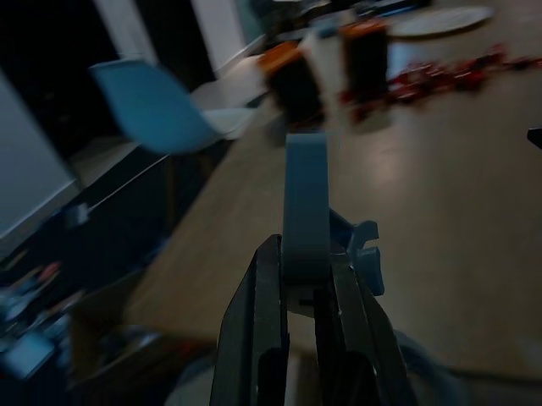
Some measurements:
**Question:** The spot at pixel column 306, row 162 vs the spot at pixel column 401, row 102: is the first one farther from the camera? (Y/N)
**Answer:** N

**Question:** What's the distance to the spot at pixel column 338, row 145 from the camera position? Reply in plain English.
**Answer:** By my estimate, the spot at pixel column 338, row 145 is 39.2 cm from the camera.

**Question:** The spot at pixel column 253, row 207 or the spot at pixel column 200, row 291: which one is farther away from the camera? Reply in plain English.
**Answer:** For the spot at pixel column 253, row 207 versus the spot at pixel column 200, row 291, the deeper object is the spot at pixel column 253, row 207.

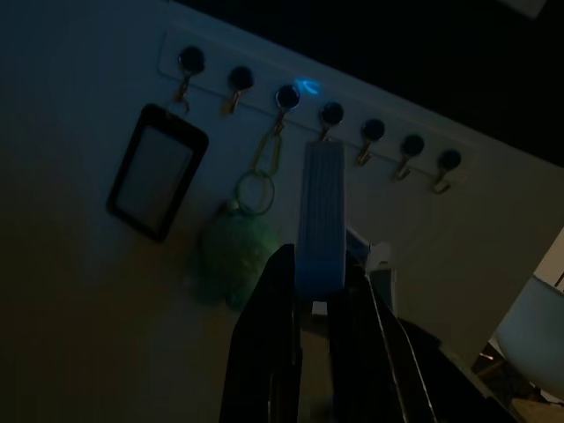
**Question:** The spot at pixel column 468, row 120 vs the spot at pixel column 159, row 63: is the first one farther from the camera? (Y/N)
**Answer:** Y

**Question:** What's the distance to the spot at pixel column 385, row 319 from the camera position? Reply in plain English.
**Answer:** By my estimate, the spot at pixel column 385, row 319 is 7.8 cm from the camera.

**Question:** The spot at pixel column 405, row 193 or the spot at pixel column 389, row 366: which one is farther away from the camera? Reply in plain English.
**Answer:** For the spot at pixel column 405, row 193 versus the spot at pixel column 389, row 366, the deeper object is the spot at pixel column 405, row 193.

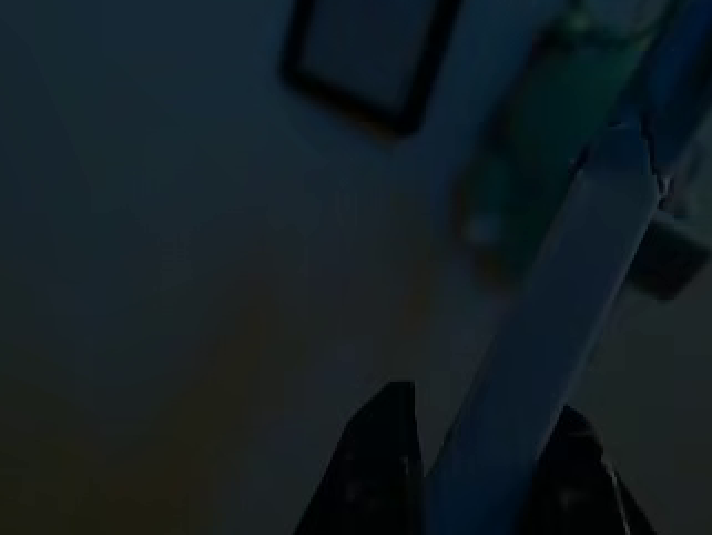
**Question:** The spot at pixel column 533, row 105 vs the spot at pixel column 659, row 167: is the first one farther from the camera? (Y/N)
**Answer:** Y

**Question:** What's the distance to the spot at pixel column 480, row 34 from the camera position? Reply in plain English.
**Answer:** By my estimate, the spot at pixel column 480, row 34 is 33.0 cm from the camera.

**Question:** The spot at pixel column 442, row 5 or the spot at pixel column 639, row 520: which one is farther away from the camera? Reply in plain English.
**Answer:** For the spot at pixel column 442, row 5 versus the spot at pixel column 639, row 520, the deeper object is the spot at pixel column 442, row 5.

